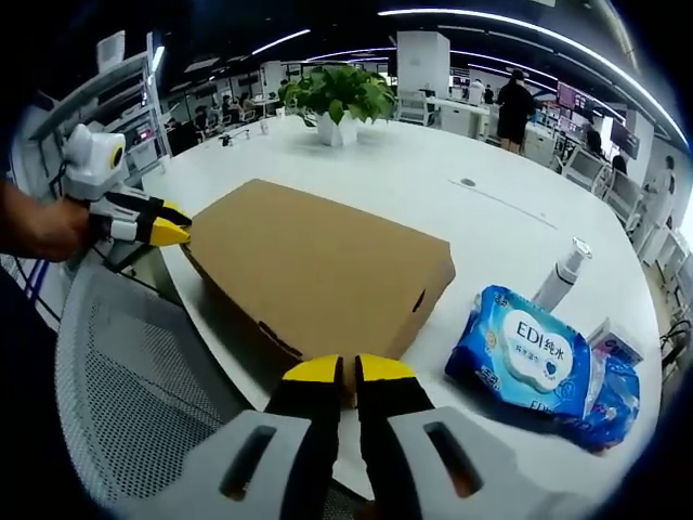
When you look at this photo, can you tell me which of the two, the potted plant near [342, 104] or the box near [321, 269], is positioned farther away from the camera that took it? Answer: Of the pair the potted plant near [342, 104] and the box near [321, 269], the one farther out is the potted plant.
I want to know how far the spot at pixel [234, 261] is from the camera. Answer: The depth of the spot at pixel [234, 261] is 18.8 centimeters.
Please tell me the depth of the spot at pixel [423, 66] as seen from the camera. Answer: From where the picture was taken, the spot at pixel [423, 66] is about 363.4 centimeters away.
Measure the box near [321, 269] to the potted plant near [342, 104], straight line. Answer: Between the box near [321, 269] and the potted plant near [342, 104], the distance is 61.8 centimeters.
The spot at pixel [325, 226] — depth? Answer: In this image, the depth of the spot at pixel [325, 226] is roughly 20.9 centimeters.
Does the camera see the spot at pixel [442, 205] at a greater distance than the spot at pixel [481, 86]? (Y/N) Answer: N
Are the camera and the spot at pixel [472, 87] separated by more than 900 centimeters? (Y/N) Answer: N
